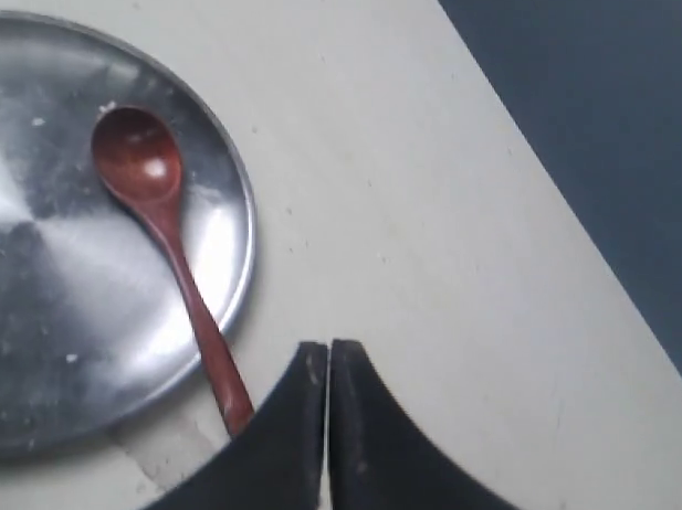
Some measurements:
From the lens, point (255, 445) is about 7.7 cm away.
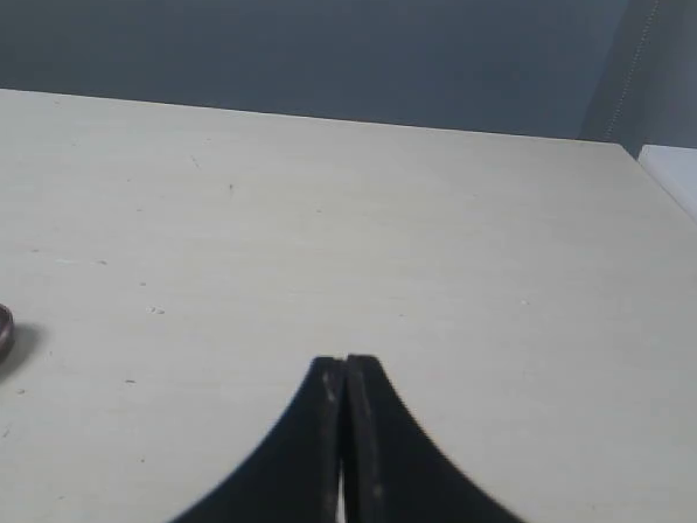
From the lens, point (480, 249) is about 48.0 cm away.
